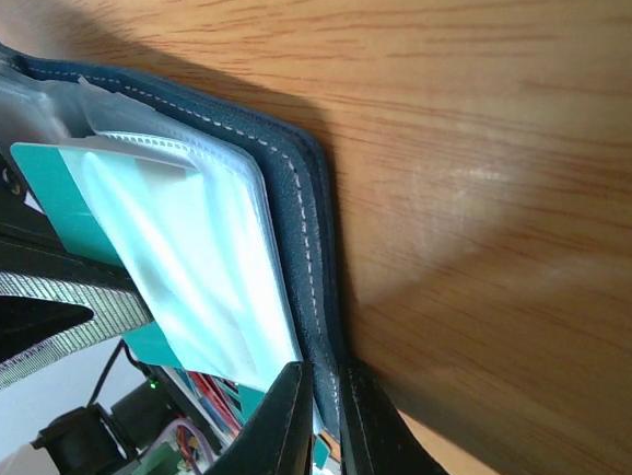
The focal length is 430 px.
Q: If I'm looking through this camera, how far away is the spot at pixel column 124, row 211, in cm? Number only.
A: 9.8
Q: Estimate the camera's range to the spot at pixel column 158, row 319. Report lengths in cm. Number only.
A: 11.9
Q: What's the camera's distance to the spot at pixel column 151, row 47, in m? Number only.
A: 0.087
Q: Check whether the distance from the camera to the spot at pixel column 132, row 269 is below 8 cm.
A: no
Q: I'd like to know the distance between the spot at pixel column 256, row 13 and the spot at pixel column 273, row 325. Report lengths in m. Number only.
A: 0.061
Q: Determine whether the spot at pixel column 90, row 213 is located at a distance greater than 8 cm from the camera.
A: yes
